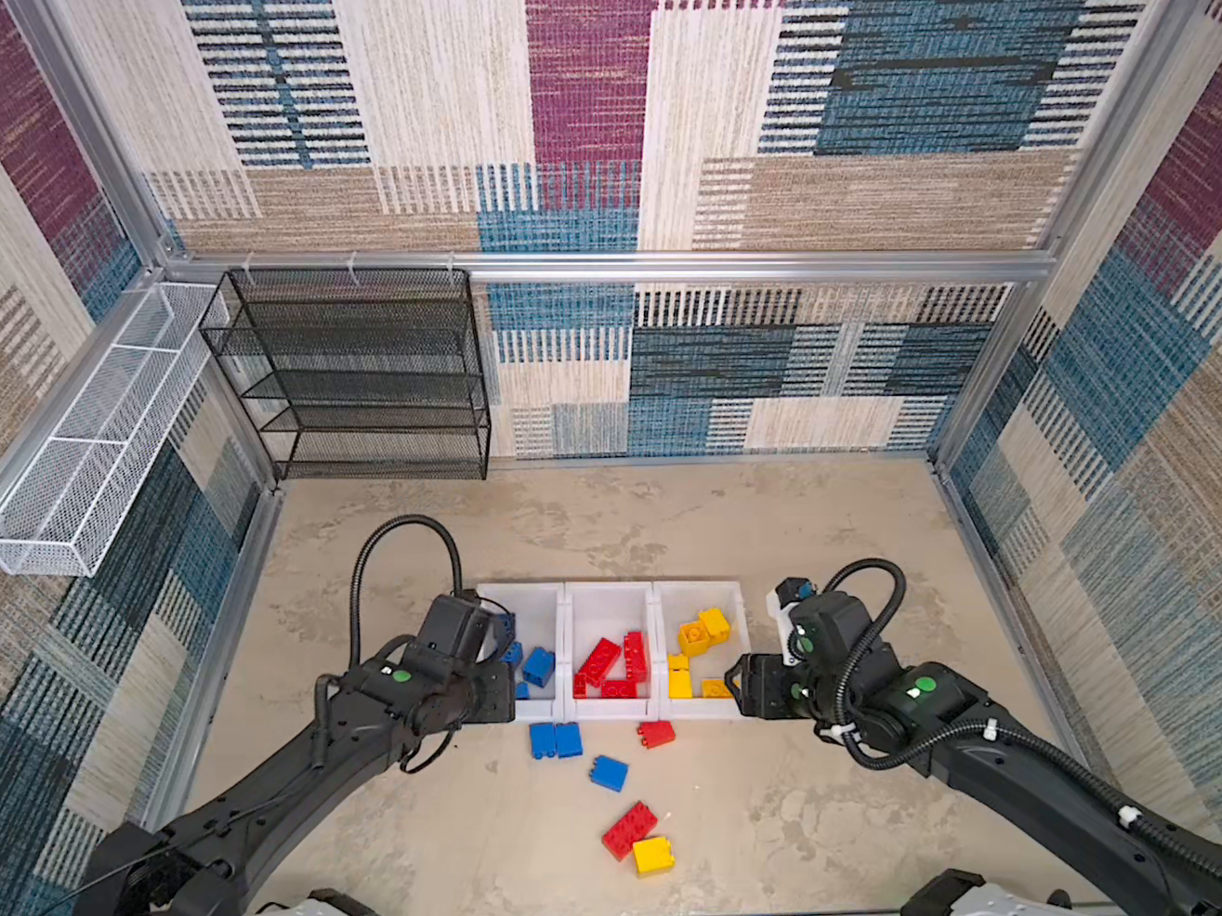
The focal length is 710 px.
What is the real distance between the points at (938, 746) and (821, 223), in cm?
70.1
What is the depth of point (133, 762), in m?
0.885
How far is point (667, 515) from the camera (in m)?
1.158
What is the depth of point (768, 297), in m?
1.037
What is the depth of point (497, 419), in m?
1.192
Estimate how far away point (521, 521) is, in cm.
114.9
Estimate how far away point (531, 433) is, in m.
1.217
